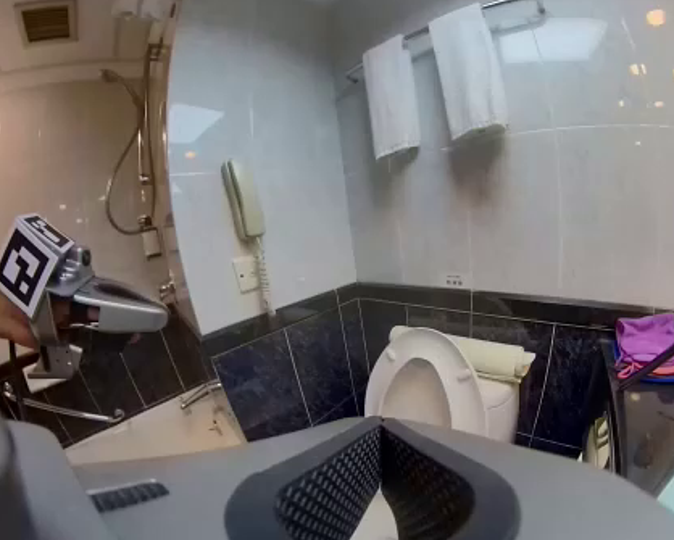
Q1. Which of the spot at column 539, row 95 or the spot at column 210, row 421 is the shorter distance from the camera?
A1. The spot at column 539, row 95.

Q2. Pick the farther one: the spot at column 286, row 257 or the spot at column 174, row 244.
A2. The spot at column 286, row 257.

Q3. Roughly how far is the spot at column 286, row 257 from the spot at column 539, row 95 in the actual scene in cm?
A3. 79.7 cm.

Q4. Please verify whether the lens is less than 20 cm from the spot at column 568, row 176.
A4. No.

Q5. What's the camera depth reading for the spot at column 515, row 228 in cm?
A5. 49.3 cm.

